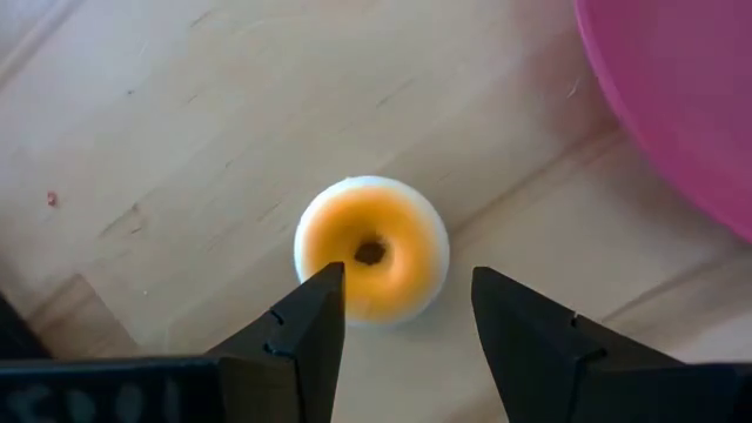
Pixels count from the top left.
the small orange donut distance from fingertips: 1.0in
